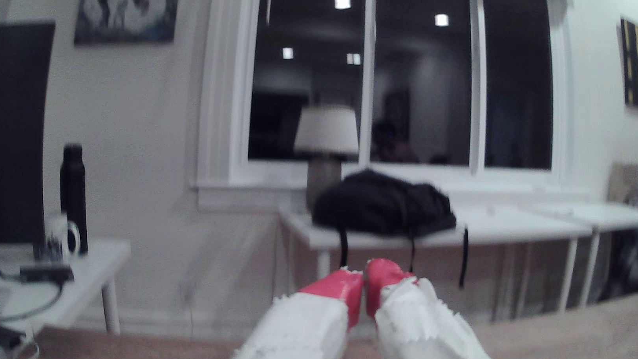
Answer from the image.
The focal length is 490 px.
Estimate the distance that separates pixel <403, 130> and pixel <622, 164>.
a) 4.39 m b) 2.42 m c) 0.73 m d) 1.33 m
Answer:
d
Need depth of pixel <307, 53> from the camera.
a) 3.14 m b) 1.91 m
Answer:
b
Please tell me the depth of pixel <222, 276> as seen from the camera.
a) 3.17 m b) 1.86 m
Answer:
b
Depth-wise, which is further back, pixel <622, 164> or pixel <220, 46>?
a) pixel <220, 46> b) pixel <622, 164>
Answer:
b
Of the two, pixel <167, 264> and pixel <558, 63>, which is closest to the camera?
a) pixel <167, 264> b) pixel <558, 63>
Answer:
a
